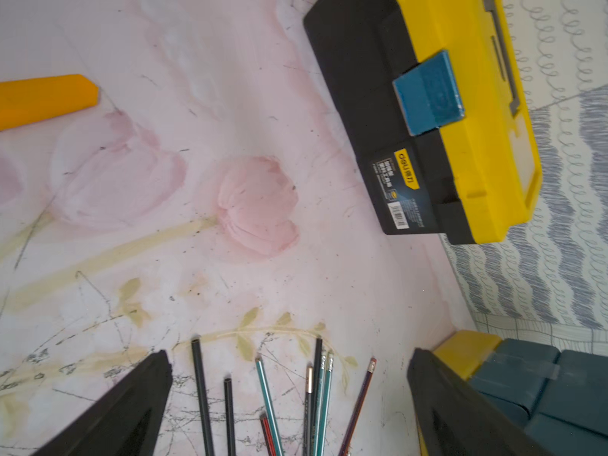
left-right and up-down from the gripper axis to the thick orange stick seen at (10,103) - left: 19 cm, up: 8 cm
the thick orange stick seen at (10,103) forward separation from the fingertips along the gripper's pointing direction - 12 cm
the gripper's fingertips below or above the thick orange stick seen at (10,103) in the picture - below
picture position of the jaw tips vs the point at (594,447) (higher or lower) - higher
